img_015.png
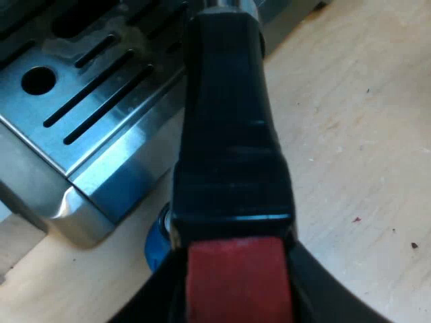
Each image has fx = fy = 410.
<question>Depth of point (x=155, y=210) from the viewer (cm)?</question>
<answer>Roughly 26.4 cm.</answer>
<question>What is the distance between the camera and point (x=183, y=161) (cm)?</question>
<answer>Roughly 9.0 cm.</answer>
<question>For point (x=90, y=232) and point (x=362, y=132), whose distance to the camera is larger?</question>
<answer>Point (x=362, y=132).</answer>
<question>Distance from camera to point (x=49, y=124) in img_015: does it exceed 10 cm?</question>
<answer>Yes.</answer>
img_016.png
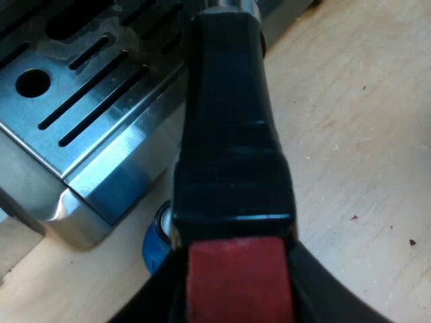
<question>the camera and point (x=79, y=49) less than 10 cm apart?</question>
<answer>No.</answer>
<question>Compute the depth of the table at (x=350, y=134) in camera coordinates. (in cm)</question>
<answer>Roughly 29.0 cm.</answer>
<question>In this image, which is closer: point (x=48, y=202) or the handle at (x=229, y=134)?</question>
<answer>The handle at (x=229, y=134).</answer>
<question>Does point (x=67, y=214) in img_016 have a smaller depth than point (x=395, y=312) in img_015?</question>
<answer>Yes.</answer>
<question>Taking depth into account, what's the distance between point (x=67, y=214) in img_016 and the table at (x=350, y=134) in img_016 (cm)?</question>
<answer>Roughly 19.4 cm.</answer>
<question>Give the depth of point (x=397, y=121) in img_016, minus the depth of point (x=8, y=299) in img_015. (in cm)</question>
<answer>5.5 cm.</answer>
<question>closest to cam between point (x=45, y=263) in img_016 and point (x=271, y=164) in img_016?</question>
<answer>Point (x=271, y=164) in img_016.</answer>
